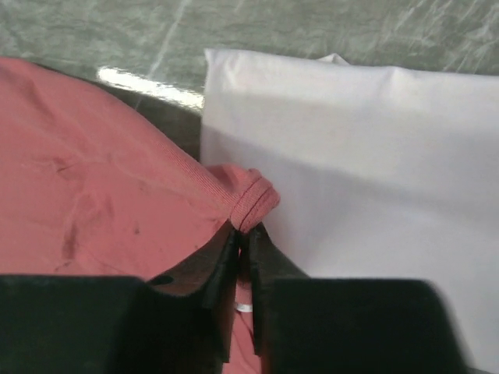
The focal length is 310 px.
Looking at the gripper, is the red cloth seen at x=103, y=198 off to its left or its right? left
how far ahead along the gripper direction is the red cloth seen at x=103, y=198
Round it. 9 cm
